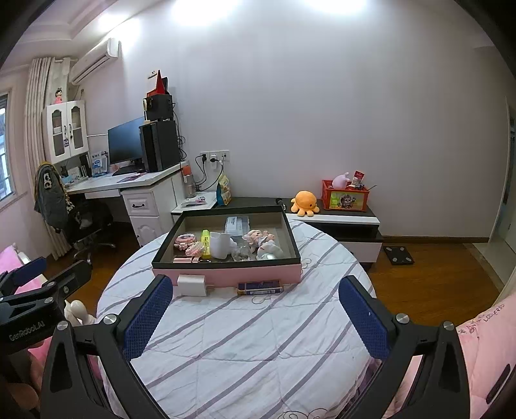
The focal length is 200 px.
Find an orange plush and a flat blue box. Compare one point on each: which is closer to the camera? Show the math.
Orange plush: at (305, 201), depth ≈ 125.9 cm
Flat blue box: at (260, 286), depth ≈ 33.9 cm
Comparison: 33.9 < 125.9
Answer: flat blue box
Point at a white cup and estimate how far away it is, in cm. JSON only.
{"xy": [221, 246], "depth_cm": 40.4}
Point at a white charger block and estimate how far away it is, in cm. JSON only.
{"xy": [192, 285], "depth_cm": 32.5}
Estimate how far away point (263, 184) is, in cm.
156.3
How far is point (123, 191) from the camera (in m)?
1.171
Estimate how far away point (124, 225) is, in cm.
202.9
